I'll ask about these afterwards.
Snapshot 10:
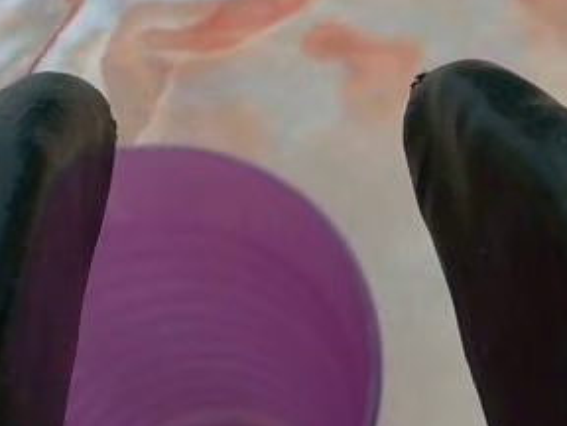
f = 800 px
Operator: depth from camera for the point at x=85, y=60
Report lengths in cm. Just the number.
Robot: 27.3
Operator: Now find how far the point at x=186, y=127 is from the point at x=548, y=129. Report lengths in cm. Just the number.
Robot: 17.6
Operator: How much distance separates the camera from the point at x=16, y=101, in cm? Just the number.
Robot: 8.1
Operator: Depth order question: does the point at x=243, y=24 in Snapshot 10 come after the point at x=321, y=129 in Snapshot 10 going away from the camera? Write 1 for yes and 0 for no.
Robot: 1
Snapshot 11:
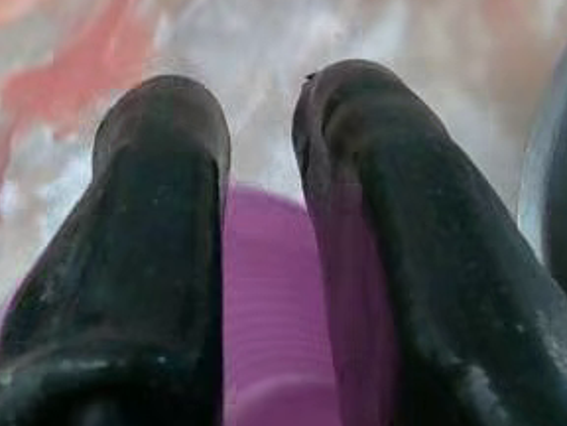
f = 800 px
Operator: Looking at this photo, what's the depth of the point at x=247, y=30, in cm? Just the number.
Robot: 26.0
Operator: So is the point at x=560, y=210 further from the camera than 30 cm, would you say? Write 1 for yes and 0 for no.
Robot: 0
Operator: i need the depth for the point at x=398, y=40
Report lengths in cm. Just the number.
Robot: 23.9
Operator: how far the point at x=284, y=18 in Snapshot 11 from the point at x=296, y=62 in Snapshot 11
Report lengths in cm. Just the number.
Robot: 2.0
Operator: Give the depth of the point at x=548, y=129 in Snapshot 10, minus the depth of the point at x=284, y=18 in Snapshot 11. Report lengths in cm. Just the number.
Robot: -18.1
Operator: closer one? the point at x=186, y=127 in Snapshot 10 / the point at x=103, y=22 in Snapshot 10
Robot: point at x=186, y=127 in Snapshot 10
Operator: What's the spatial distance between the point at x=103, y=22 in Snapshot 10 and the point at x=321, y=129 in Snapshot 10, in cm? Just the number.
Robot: 10.5
